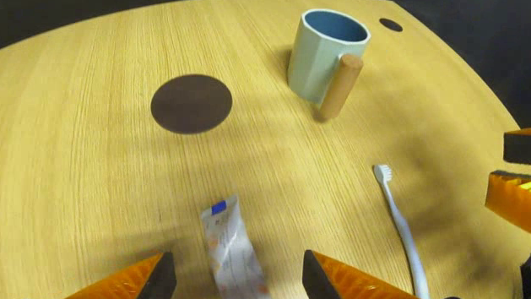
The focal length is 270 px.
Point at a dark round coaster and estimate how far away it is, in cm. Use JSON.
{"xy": [192, 103], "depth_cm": 28.2}
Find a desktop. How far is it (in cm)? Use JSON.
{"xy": [51, 172], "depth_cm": 22.8}
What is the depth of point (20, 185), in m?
0.217
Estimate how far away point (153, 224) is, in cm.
21.2
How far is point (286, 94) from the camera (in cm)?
30.1
